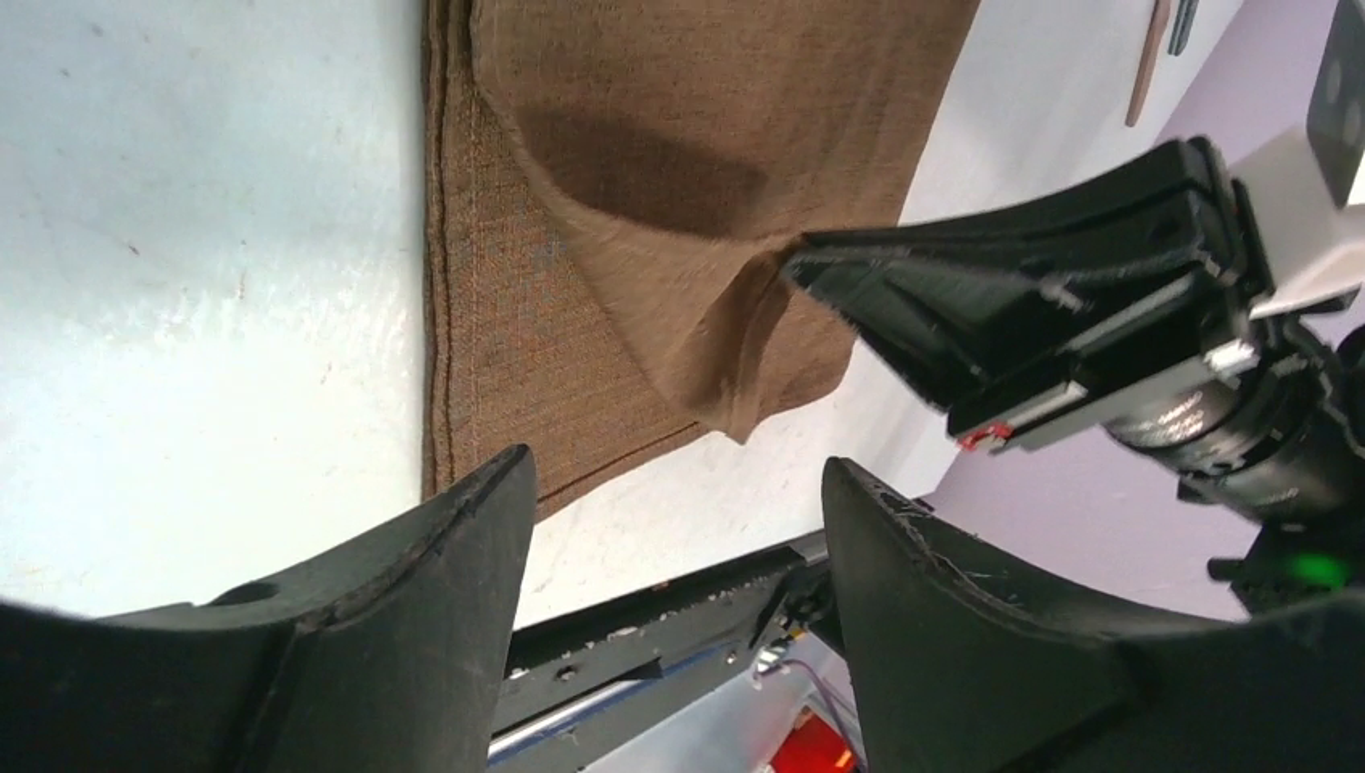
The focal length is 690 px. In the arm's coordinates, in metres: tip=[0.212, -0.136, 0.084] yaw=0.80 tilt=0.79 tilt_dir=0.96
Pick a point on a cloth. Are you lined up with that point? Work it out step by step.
Cloth: pixel (660, 136)
Spot straight below the gripper: (480, 318)
Gap right in the image ≈ 0.068 m
Gap up in the image ≈ 0.031 m
Image right, in the arm's axes = (cos(yaw), sin(yaw)) = (cos(0.80), sin(0.80)) = (0.697, 0.717)
Image up, in the arm's axes = (-sin(yaw), cos(yaw)) = (-0.717, 0.697)
Move = gap right * image right + gap up * image up = 0.068 * (0.697, 0.717) + 0.031 * (-0.717, 0.697) = (0.025, 0.070) m
New position = tip + move = (0.212, -0.136) + (0.025, 0.070) = (0.237, -0.066) m
Length of the move = sqrt(0.025^2 + 0.070^2) = 0.074 m
Lined up (within 0.02 m)? 0.074 >= 0.02, so no
